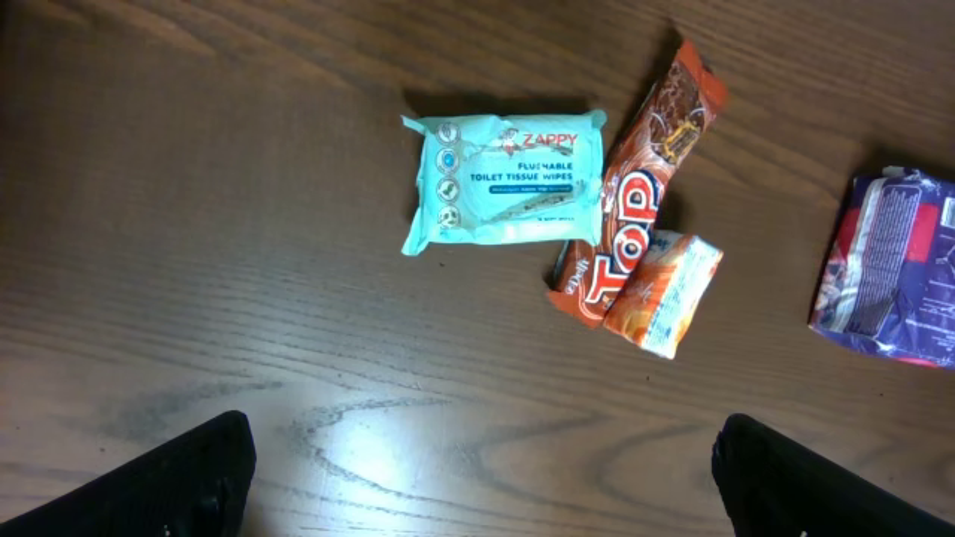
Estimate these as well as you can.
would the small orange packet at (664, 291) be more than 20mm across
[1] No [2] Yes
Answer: [2]
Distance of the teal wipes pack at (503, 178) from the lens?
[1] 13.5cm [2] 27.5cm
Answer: [2]
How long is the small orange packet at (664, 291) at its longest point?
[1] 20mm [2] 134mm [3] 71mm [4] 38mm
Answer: [3]
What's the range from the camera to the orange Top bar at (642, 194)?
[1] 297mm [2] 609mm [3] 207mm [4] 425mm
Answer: [1]
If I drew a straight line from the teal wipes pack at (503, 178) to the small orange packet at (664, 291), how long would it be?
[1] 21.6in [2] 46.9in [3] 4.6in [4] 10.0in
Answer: [3]
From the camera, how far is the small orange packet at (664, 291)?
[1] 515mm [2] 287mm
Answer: [2]
